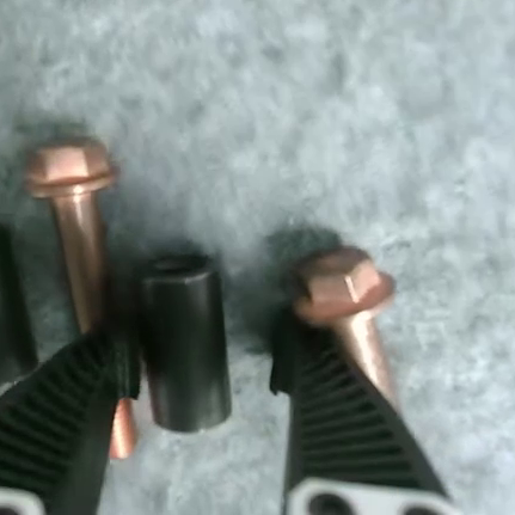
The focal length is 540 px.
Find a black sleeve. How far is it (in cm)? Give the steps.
Location: (184, 342)
Edges: (173, 253), (188, 431)
Apparent size = √((188 − 173)² + (431 − 253)²) = 179 px
Actual size ≈ 3.5 cm
Depth = focal length × actual size ÷ apparent size = 540 × 3.5 ÷ 179 = 10.6 cm
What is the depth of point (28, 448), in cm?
8.5
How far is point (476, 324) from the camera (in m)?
0.101
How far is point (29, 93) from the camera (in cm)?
9.9
